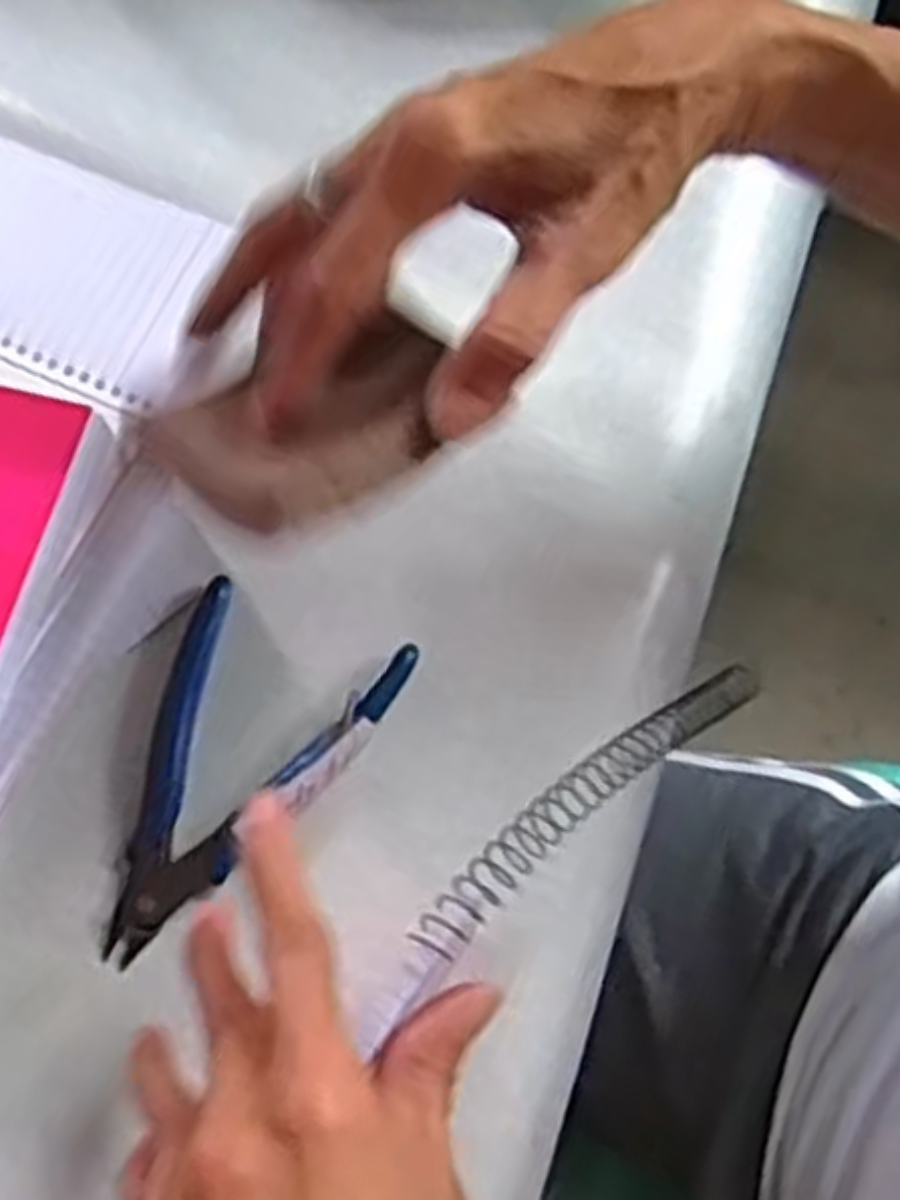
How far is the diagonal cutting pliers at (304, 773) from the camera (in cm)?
41.1
